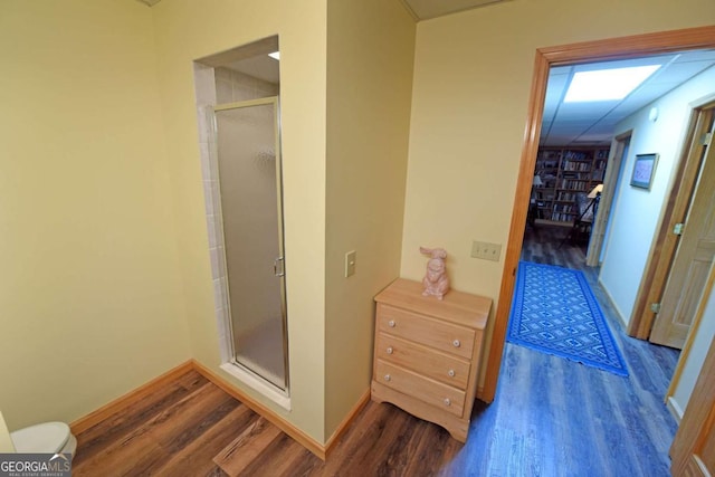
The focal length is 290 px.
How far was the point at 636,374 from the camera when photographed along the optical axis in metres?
2.29

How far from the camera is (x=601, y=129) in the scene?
195 inches

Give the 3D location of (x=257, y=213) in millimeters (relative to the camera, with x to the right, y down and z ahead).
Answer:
(-582, -143, 1702)

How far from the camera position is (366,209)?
161 cm

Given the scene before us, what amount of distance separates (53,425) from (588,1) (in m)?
3.31

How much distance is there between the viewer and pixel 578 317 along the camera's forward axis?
3117 millimetres

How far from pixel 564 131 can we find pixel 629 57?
4.68 m

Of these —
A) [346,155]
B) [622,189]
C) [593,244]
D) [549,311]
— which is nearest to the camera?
[346,155]

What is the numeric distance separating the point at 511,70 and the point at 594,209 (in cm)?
535

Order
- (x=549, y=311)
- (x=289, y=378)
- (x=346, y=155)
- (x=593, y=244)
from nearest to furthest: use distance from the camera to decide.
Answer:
(x=346, y=155)
(x=289, y=378)
(x=549, y=311)
(x=593, y=244)

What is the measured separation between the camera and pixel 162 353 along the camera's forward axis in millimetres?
2047

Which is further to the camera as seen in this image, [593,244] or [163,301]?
[593,244]

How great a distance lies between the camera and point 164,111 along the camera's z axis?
5.93ft

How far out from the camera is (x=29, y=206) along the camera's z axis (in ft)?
4.61

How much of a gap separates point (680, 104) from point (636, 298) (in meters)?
1.78

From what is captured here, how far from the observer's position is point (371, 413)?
6.19 feet

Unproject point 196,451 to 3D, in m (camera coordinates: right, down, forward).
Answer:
(-0.88, 1.17, 1.60)

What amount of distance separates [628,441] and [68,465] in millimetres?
2850

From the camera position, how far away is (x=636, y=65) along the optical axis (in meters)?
2.11

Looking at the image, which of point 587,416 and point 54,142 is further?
point 587,416

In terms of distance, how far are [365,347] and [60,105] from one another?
208 cm

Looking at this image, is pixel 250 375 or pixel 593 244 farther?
pixel 593 244

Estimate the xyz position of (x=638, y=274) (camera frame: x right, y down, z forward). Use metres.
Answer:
(2.76, 0.35, 2.87)
